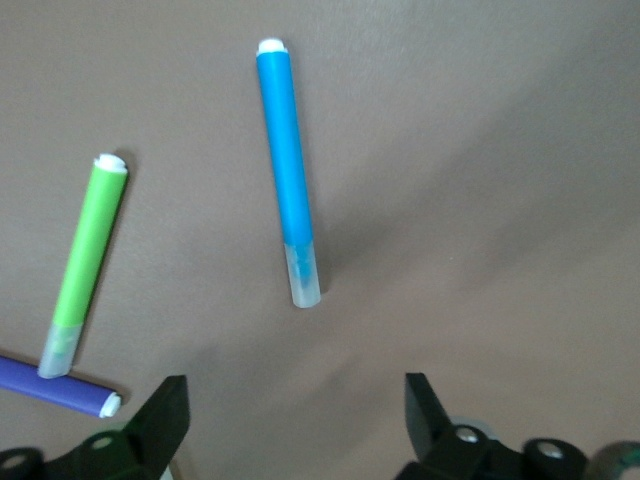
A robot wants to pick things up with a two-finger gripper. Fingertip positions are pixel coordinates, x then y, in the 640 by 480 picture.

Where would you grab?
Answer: [[255, 188], [327, 179]]

